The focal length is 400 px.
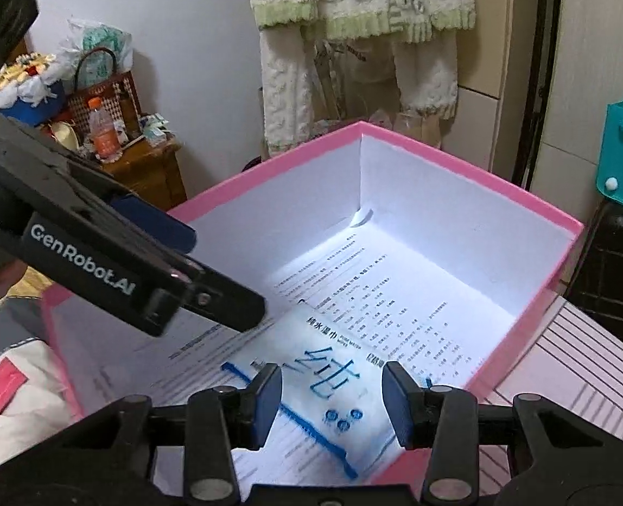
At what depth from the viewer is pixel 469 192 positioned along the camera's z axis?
0.924ft

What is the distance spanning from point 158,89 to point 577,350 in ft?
4.473

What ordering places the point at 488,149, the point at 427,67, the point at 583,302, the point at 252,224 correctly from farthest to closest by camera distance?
1. the point at 488,149
2. the point at 427,67
3. the point at 583,302
4. the point at 252,224

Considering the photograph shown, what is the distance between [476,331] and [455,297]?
37 millimetres

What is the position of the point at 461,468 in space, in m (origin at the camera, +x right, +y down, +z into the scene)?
(0.025, 0.036, 0.057)

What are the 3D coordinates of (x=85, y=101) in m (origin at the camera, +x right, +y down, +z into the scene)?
(-0.653, -0.447, 0.981)

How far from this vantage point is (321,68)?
135.7 centimetres

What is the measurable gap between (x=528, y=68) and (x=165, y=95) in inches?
45.54

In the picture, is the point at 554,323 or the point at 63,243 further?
the point at 554,323

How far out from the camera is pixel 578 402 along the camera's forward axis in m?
0.237

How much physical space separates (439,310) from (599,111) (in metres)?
0.767

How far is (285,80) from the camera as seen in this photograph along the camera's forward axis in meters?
0.851

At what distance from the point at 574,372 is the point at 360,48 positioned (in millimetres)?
1197

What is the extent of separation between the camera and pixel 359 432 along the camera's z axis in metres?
0.224

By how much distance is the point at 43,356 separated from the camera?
0.613 meters

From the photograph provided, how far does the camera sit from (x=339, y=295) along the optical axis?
334 mm

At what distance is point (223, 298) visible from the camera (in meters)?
0.149

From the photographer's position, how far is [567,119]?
780mm

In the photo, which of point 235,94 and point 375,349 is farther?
point 235,94

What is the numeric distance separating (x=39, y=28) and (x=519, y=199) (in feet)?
4.283

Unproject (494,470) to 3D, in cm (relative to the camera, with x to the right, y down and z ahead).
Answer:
(11.2, 13.3, 20.5)

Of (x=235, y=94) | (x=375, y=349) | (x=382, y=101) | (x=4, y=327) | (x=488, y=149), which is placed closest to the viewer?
(x=375, y=349)

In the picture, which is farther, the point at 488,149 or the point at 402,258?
the point at 488,149
